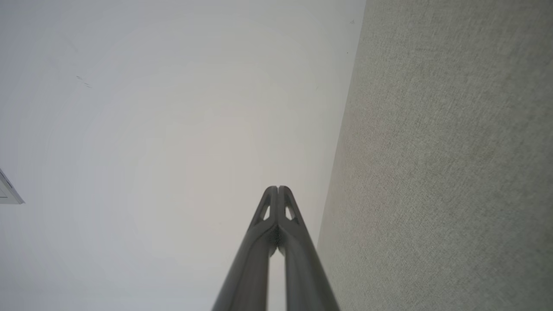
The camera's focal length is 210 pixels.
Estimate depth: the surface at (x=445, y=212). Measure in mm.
145 mm
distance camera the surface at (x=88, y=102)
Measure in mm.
443 mm
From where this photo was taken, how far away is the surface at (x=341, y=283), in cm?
32.2 cm
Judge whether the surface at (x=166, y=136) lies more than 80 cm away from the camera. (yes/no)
no
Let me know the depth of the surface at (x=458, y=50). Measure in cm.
13.4 cm
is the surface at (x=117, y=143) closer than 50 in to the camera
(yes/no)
yes
